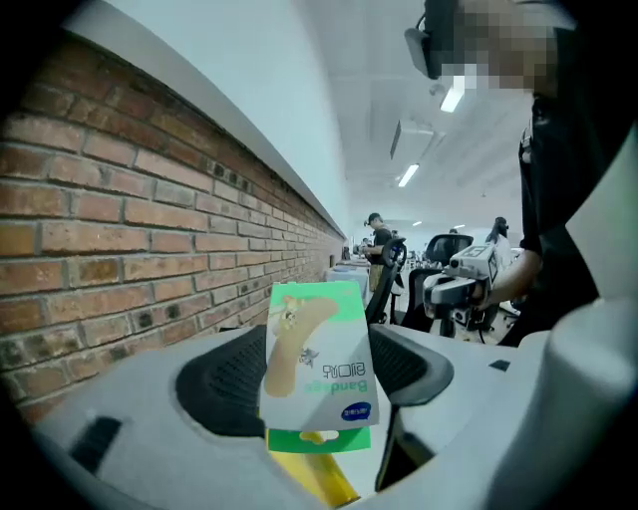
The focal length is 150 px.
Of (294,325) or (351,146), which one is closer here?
(294,325)

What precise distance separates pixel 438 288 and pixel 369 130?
10.165 ft

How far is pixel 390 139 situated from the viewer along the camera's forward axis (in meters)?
2.36

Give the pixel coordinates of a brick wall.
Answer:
(121,240)

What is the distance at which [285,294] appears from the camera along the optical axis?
12.5 centimetres

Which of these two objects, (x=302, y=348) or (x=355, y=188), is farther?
(x=355, y=188)

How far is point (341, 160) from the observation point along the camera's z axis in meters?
2.54

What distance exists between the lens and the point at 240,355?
0.260 feet

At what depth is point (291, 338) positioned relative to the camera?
110 millimetres

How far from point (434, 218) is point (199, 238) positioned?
5.37 m

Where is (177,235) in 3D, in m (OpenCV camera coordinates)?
(-0.363, -0.045, 0.305)

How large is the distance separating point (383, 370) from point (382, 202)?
486.8 cm

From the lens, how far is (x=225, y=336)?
86 millimetres

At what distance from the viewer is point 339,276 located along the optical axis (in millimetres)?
1886

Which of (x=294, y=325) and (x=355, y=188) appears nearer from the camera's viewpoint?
(x=294, y=325)

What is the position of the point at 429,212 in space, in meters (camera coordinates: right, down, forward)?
(3.371, -1.234, 3.906)

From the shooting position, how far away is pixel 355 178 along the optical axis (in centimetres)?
369.1

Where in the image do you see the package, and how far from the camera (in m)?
(320, 360), 0.102 m

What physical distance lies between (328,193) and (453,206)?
15.112ft
